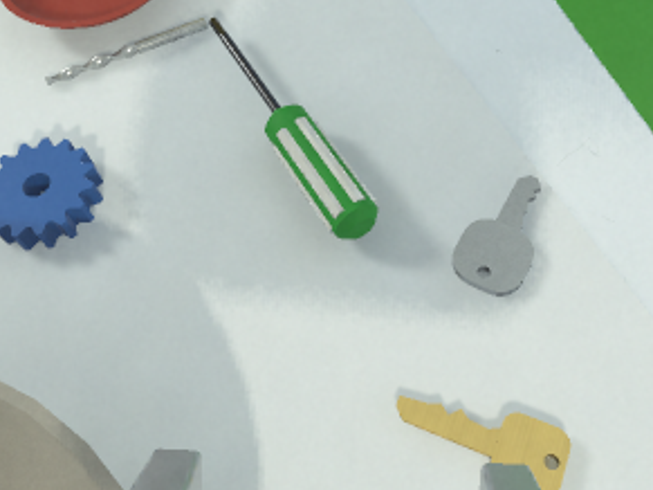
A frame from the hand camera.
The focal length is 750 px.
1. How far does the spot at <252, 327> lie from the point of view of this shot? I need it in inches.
It's 9.0 in away.
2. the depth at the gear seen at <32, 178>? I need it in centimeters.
It's 25.2 cm away.
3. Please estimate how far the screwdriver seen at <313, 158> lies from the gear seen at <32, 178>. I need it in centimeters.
roughly 9.5 cm
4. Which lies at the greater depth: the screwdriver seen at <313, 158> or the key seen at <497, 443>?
Farther: the screwdriver
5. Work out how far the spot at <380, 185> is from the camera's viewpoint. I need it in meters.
About 0.248 m from the camera.
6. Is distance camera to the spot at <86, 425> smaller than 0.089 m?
nope
